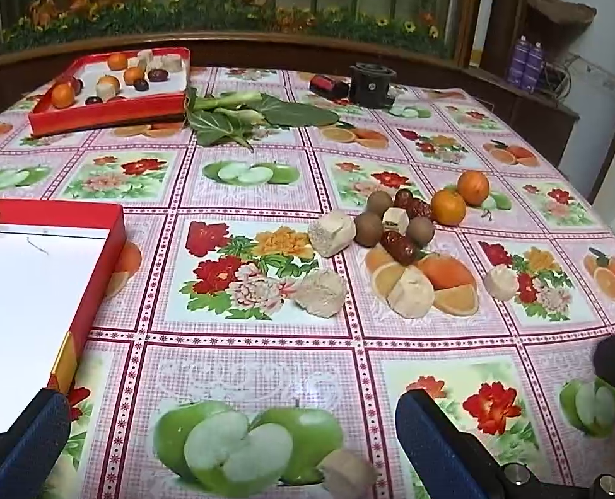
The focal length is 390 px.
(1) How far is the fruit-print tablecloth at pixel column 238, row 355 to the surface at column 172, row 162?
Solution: I get 22.9 centimetres.
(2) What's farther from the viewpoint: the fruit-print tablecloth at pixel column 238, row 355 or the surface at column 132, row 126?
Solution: The surface at column 132, row 126 is further away.
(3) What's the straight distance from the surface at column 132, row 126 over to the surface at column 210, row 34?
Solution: Looks like 90.4 centimetres.
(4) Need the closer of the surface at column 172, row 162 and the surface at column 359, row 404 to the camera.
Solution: That's the surface at column 359, row 404.
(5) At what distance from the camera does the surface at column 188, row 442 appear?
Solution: Approximately 15.4 centimetres.
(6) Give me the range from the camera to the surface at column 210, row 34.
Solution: It's 111.6 centimetres away.
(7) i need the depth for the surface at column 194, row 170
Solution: Depth: 34.1 centimetres.
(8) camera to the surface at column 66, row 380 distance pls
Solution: Its depth is about 15.0 centimetres.
